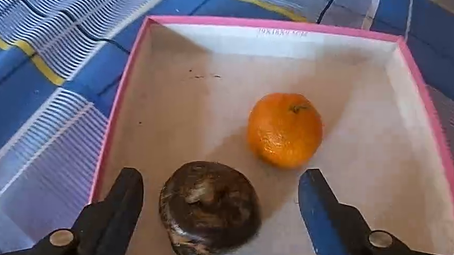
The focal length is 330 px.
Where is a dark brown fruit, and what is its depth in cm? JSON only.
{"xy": [209, 205], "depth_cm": 13.8}
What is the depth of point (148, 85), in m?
0.209
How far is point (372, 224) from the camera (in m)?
0.157
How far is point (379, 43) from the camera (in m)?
0.216
